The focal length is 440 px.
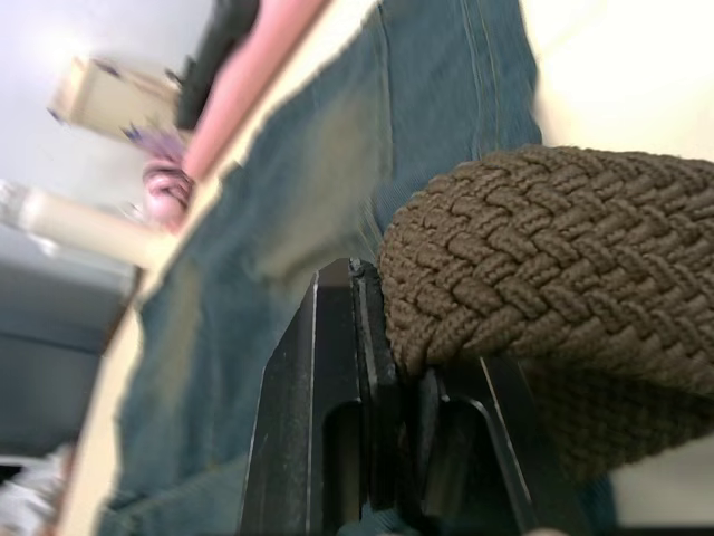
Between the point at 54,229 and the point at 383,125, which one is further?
the point at 54,229

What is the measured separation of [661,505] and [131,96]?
2.446 ft

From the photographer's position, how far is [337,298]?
0.069 metres

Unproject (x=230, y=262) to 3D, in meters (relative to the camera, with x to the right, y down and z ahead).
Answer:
(-0.100, 0.004, 0.352)

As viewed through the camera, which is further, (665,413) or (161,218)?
(161,218)

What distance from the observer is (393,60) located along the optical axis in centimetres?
25.2

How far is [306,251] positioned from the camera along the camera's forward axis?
0.829 ft

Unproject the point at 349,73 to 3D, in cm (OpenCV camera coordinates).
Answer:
(-0.3, -12.6, 29.7)

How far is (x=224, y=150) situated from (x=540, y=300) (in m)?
0.550

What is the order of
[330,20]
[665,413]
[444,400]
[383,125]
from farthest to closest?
[330,20] → [383,125] → [665,413] → [444,400]

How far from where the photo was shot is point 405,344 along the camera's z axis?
0.198 feet

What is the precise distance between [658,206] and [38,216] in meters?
0.754

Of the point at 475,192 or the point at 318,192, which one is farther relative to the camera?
the point at 318,192

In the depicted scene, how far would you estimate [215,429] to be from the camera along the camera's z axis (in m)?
0.284

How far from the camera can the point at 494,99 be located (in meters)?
0.167

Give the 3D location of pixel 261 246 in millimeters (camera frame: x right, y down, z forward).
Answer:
(-67, -8, 314)

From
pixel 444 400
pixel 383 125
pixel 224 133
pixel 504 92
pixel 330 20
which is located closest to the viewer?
pixel 444 400

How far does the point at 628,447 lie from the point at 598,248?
51 mm

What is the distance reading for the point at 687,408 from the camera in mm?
79

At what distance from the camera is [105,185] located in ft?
2.577

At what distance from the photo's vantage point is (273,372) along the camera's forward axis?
63mm

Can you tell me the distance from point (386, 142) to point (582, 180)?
0.570 feet

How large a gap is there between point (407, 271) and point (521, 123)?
0.110 meters
